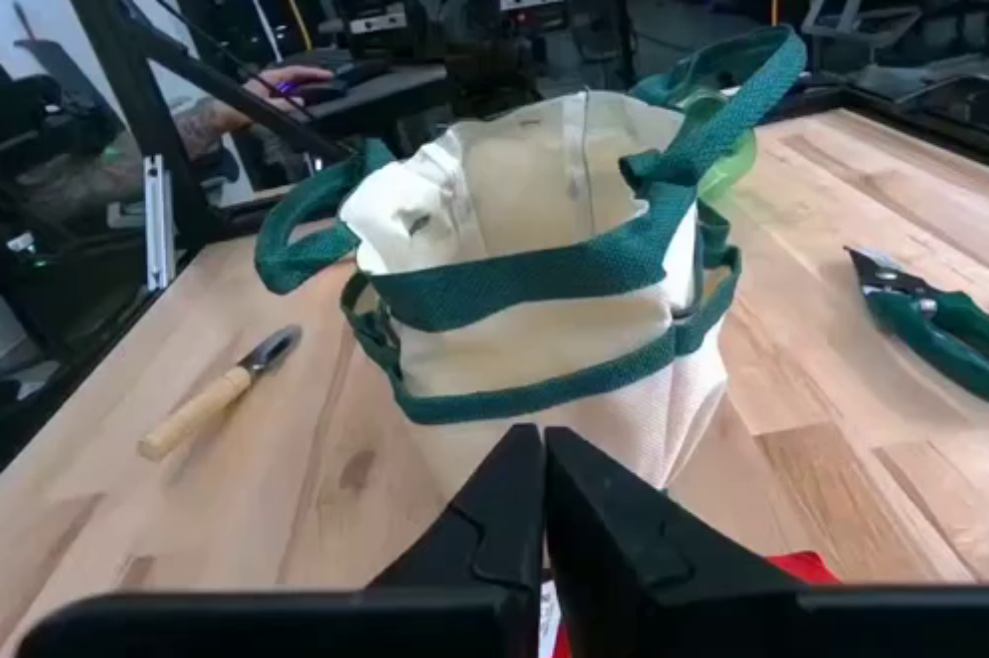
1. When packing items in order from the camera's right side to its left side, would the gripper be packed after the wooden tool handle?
no
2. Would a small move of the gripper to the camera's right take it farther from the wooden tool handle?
yes
